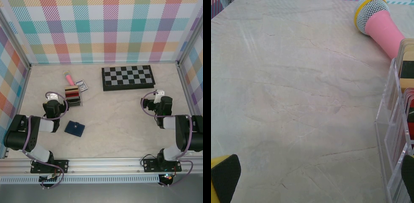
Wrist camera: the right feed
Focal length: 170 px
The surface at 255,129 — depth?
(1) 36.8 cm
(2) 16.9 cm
(2)
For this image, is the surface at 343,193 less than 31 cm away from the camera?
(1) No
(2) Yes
(2)
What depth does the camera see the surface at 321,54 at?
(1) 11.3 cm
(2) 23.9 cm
(2)
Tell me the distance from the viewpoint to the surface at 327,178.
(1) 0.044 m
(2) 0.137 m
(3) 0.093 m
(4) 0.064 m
(2)
